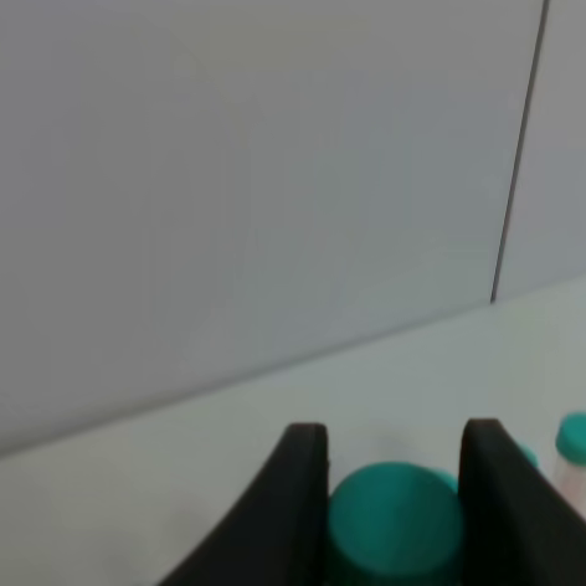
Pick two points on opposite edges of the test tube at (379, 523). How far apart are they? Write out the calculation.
Physical size ≈ 1.9 cm
Endpoints: (328, 523), (463, 523)
Size in the image = 463 - 328 = 135 px
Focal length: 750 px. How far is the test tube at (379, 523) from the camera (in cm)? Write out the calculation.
Distance = focal length * physical size / size in the image = 750 * 1.9 / 135 = 10.6 cm
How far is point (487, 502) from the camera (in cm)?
10.1
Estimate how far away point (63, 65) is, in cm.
32.1
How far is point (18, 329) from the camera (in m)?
0.38
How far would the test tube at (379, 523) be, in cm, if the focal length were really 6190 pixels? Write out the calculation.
Distance = focal length * physical size / size in the image = 6190 * 1.9 / 135 = 87.1 cm
